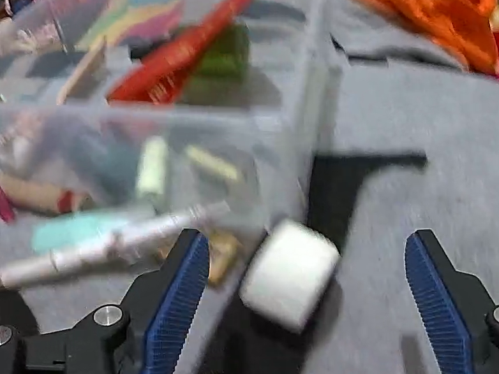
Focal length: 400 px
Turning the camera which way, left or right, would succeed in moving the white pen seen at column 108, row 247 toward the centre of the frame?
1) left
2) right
1) left
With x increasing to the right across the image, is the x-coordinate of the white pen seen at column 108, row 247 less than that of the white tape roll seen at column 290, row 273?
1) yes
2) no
1) yes
